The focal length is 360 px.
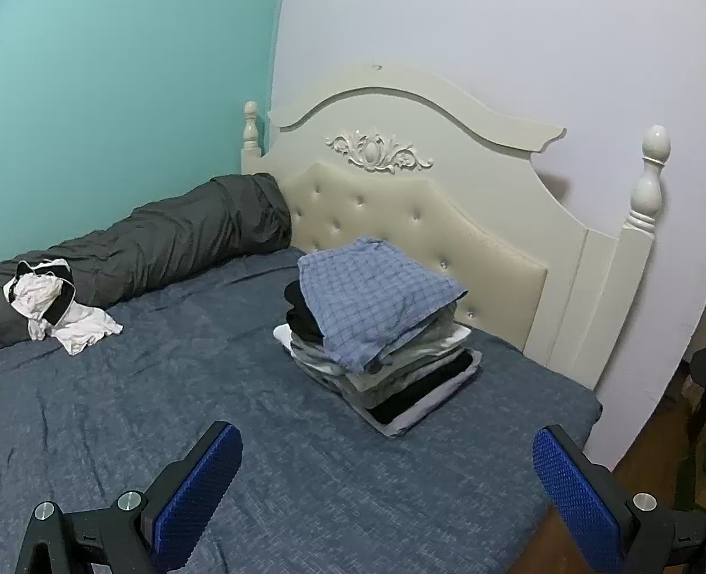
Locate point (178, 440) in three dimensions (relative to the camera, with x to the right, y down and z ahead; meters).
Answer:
(-0.317, 0.262, 0.539)

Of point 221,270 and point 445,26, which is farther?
point 221,270

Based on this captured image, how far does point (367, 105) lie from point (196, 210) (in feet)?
2.169

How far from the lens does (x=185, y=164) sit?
125.8 centimetres

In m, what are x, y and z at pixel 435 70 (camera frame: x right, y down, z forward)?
(0.209, -0.600, 0.835)

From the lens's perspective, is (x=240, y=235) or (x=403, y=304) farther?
(x=240, y=235)

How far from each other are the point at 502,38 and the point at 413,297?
69.9 centimetres

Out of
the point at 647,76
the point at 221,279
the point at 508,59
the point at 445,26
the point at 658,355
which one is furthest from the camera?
the point at 221,279

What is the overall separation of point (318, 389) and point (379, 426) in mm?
160

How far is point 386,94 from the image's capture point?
2.763ft

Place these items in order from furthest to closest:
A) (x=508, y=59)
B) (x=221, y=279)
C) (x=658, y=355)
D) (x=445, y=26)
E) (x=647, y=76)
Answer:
(x=221, y=279) > (x=445, y=26) > (x=508, y=59) > (x=658, y=355) > (x=647, y=76)

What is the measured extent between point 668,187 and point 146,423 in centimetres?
114.7

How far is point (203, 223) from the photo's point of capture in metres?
1.108

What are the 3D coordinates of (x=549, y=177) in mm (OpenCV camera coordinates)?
(444, -263, 706)

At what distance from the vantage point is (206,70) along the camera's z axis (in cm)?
115.0

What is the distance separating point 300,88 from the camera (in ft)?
4.065

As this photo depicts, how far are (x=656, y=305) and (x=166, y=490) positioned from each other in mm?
874

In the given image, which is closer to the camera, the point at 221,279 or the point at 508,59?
the point at 508,59

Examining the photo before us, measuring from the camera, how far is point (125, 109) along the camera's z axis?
39.06 inches

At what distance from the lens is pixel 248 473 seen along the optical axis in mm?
503

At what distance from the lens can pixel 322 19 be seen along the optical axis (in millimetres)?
1060

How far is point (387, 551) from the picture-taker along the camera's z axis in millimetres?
375

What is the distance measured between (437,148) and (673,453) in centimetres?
155.3
